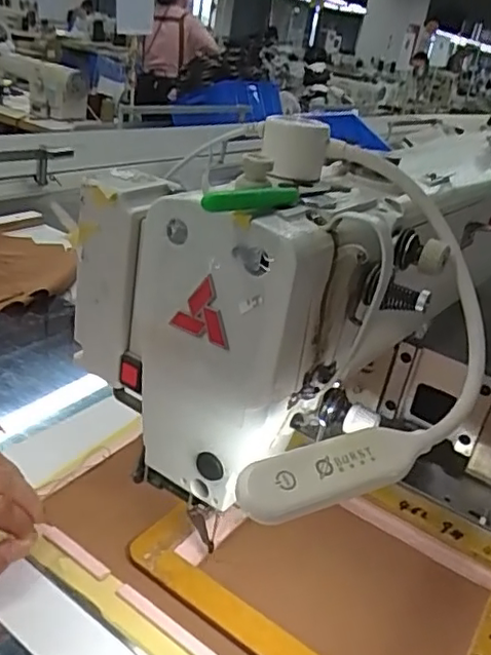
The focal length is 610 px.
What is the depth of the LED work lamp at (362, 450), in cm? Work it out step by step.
Endpoints: (373, 151), (271, 524)
Physical size: about 20.9 cm
Apparent size = sqrt((373 - 271)^2 + (524 - 151)^2) = 387 px
Distance = focal length * physical size / apparent size = 610 * 20.9 / 387 = 32.9 cm
